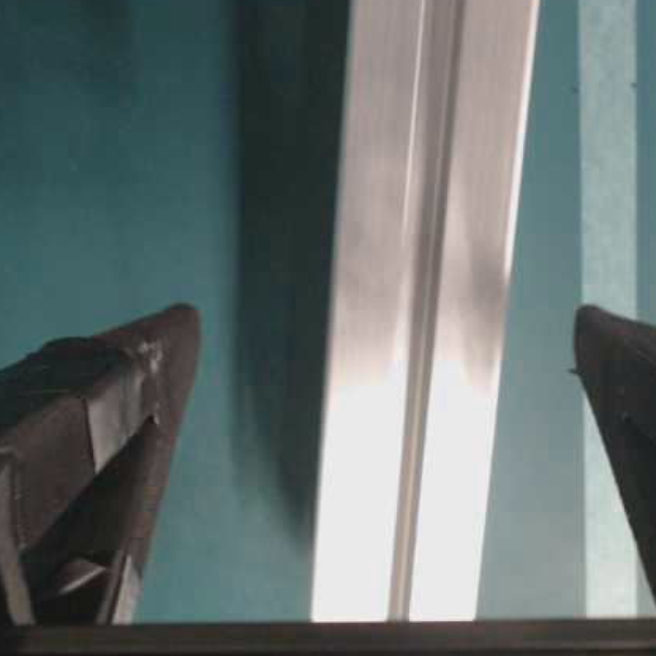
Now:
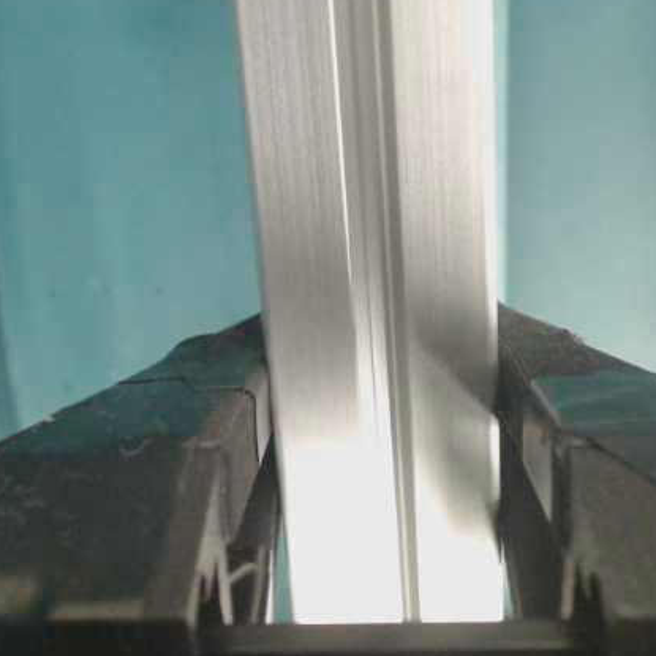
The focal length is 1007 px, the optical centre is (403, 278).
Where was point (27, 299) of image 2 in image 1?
out of view
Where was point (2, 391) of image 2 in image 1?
out of view
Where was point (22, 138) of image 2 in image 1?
out of view
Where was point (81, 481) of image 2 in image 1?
out of view
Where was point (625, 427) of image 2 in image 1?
on the gripper
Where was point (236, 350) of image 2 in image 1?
on the gripper
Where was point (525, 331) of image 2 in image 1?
on the gripper
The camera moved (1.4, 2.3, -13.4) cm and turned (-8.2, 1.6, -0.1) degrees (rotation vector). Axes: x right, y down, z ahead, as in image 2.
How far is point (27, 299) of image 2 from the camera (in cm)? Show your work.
Same point in image 1: out of view, so can't triangulate
Depth by eye ≈ 36.0 cm
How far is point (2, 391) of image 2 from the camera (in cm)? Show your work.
Same point in image 1: out of view, so can't triangulate
Depth by eye ≈ 37.3 cm
